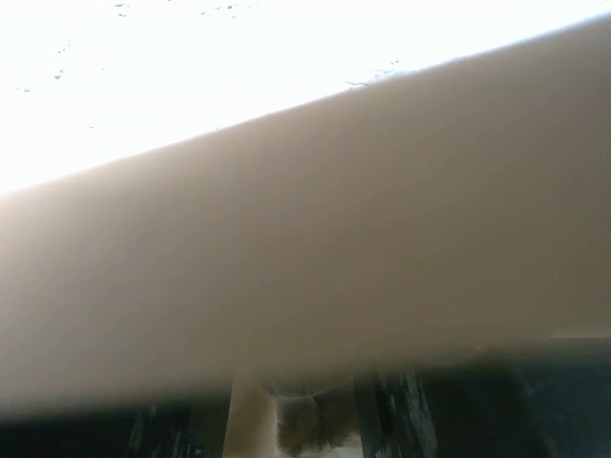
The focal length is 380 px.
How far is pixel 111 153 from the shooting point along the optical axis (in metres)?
0.293

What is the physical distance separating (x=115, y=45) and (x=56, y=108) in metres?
0.072

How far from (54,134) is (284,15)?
205 mm

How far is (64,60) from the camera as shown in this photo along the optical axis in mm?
281

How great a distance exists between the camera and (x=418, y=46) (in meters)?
0.239

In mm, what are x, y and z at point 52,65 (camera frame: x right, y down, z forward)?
(-196, -127, 284)

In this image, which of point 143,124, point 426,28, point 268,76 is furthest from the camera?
point 143,124

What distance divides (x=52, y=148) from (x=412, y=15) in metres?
0.291

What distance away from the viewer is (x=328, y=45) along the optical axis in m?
0.248

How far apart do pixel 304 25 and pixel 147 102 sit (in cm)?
12.8

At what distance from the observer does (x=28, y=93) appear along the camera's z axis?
0.293m

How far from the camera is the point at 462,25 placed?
0.232 metres

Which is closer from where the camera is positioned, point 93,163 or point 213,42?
point 213,42

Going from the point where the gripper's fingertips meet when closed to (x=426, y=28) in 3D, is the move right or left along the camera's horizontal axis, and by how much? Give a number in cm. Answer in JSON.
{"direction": "right", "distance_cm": 8.1}

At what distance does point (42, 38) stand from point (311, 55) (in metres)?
0.207

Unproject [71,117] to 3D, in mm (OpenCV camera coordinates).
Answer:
(-187, -89, 292)

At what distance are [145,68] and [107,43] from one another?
0.112 ft

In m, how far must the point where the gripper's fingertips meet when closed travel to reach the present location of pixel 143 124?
0.206

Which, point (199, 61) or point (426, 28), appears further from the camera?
point (199, 61)

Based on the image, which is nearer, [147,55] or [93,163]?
[147,55]

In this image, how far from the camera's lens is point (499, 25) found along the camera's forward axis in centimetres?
22.9

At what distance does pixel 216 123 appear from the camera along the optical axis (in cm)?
27.4

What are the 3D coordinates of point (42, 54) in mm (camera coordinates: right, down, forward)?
(-203, -135, 283)

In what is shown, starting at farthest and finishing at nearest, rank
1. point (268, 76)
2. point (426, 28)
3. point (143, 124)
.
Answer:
point (143, 124) > point (268, 76) > point (426, 28)

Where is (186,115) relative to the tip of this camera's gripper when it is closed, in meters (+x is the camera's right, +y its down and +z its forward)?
(-0.084, -0.105, 0.127)

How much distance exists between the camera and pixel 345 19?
24.3cm
